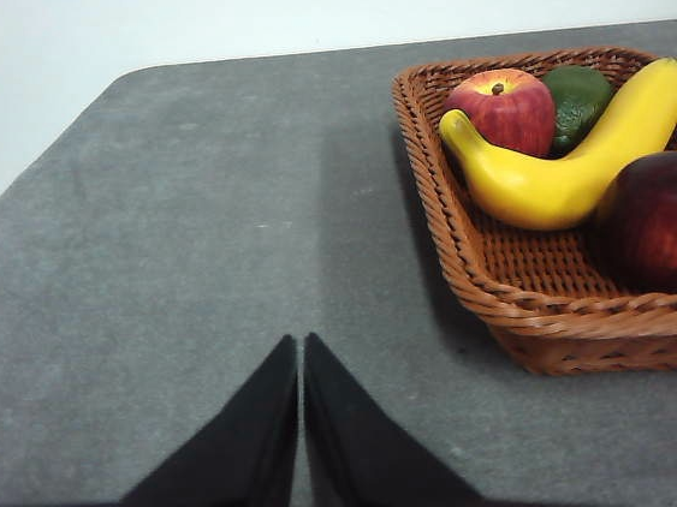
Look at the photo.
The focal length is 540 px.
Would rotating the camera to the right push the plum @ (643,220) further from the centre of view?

No

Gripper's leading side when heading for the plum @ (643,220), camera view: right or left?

Right

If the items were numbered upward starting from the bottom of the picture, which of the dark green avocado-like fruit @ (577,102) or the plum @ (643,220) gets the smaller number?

The plum

